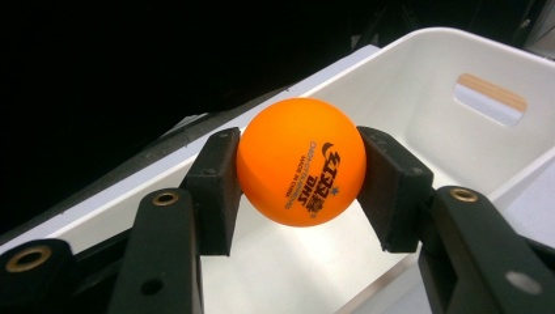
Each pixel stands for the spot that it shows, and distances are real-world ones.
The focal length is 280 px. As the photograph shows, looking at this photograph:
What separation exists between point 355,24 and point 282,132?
1379mm

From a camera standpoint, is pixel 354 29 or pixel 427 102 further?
pixel 354 29

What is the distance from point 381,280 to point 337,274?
11.0cm

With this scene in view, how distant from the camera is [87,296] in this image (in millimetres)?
61

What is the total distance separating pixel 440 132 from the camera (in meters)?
0.21

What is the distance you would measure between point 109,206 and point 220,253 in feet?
0.26

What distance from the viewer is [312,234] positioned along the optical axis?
0.675 feet

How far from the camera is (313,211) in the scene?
0.283 feet

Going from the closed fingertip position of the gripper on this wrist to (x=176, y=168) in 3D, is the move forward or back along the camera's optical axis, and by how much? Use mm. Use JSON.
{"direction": "forward", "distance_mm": 27}

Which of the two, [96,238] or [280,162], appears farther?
[96,238]

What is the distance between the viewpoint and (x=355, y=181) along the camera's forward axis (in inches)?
3.48

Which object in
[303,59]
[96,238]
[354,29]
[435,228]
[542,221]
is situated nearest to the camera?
[435,228]

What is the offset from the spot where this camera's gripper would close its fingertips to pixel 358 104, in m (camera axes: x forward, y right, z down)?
(0.071, 0.044, -0.043)

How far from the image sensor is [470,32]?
1129 millimetres

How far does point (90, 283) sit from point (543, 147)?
0.691 feet

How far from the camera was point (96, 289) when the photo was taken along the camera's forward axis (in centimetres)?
6.2

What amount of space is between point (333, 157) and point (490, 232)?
4.1cm

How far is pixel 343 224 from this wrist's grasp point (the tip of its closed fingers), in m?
0.11

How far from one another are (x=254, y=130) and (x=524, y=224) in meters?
0.20

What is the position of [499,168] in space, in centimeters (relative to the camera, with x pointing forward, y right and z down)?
(18.0, 14.2, 0.7)

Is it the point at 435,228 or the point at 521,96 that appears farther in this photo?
the point at 521,96

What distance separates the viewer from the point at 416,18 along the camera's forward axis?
122.2 cm

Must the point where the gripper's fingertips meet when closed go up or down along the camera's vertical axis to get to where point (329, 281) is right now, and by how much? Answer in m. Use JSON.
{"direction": "down", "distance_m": 0.073}

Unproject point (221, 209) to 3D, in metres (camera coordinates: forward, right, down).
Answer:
(0.078, -0.015, 0.014)

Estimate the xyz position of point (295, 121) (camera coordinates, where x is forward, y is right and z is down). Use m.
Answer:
(0.087, 0.006, -0.011)

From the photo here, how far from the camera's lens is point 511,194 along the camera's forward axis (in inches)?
4.72

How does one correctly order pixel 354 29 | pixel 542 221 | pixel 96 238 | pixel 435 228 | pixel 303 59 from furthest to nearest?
pixel 354 29, pixel 303 59, pixel 542 221, pixel 96 238, pixel 435 228
